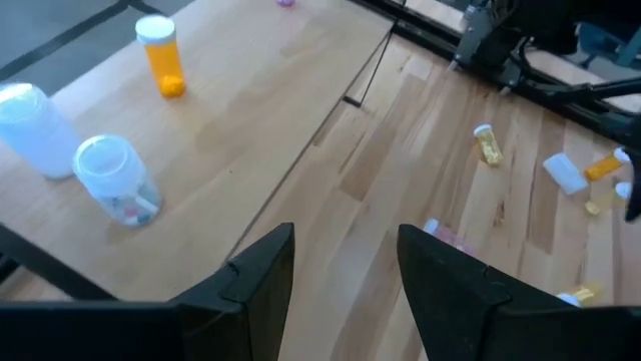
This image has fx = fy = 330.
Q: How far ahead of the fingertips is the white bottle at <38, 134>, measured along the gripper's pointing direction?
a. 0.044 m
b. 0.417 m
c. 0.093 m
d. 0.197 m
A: c. 0.093 m
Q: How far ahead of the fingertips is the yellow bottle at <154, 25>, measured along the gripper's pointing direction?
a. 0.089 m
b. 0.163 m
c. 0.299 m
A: b. 0.163 m
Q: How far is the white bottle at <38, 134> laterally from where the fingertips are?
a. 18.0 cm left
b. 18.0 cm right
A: a. 18.0 cm left
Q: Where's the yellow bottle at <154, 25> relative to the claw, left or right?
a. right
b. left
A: b. left
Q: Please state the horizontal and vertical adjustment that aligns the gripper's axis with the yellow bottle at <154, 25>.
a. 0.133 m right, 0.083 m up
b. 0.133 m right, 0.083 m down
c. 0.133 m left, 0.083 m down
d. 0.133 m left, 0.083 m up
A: d. 0.133 m left, 0.083 m up
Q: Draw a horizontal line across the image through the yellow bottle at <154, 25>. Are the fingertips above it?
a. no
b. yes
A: a. no
